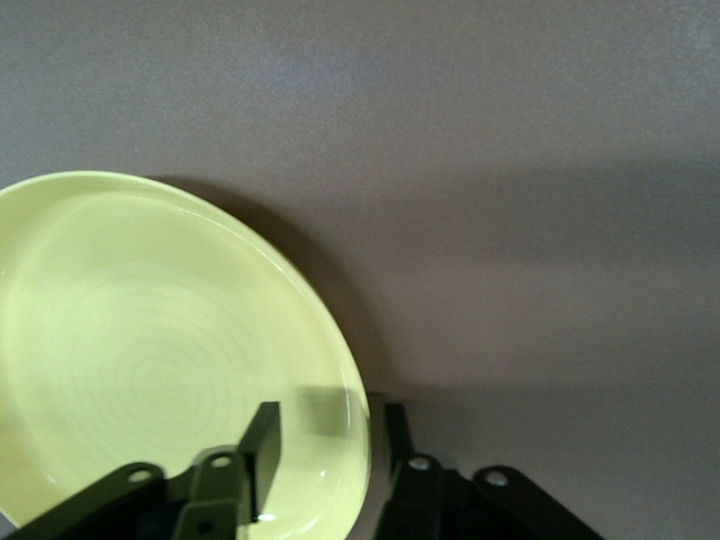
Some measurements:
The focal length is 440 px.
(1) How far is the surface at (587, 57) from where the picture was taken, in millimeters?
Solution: The depth is 124 mm.
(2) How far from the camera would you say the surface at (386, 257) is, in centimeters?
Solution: Roughly 15.0 cm.
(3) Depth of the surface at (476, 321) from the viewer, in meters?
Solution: The depth is 0.151 m.
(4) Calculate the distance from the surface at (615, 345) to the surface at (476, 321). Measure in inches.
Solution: 1.8 in
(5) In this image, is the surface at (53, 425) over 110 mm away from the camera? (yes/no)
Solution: yes
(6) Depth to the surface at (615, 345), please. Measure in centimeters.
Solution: Depth: 14.5 cm.
